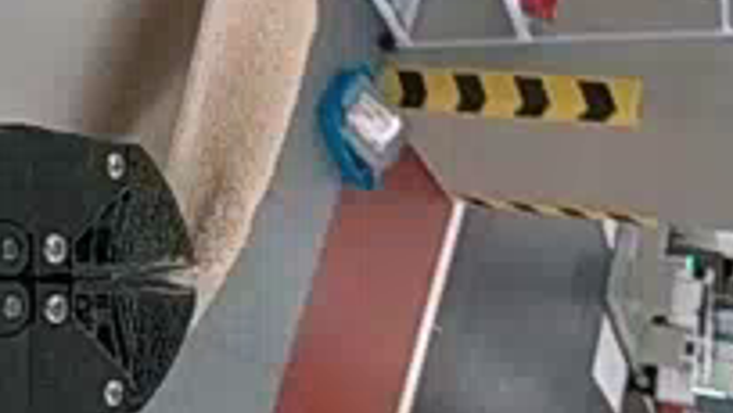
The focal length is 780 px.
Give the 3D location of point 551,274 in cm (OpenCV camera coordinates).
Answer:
(114.1, 41.9, 468.5)

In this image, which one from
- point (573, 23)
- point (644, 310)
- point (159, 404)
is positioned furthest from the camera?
point (644, 310)

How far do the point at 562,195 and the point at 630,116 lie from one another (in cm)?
64.7

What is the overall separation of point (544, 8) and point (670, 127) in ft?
1.542

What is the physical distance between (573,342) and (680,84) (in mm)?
3744

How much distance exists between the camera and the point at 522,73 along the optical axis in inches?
88.00

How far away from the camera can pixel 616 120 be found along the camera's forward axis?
2.121m

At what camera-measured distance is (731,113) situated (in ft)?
6.381

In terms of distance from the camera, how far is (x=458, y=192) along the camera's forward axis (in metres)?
2.950

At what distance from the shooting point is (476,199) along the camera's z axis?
3.036 metres

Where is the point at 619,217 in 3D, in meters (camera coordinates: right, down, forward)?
(0.914, 0.038, 2.734)

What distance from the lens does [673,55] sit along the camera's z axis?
2.056 m

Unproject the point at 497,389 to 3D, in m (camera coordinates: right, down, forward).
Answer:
(0.685, 0.952, 3.948)

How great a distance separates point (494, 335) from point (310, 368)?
1714 mm

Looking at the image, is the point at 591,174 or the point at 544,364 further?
the point at 544,364

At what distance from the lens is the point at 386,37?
2.454 metres

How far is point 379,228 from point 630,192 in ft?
2.752

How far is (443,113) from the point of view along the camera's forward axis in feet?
7.896

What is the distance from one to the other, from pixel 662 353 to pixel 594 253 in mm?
2844

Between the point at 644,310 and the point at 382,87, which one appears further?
the point at 644,310

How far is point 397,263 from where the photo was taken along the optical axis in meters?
2.749

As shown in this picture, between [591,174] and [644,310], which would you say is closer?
[591,174]

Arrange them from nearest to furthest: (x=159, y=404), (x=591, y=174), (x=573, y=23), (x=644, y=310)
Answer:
(x=159, y=404) → (x=573, y=23) → (x=591, y=174) → (x=644, y=310)
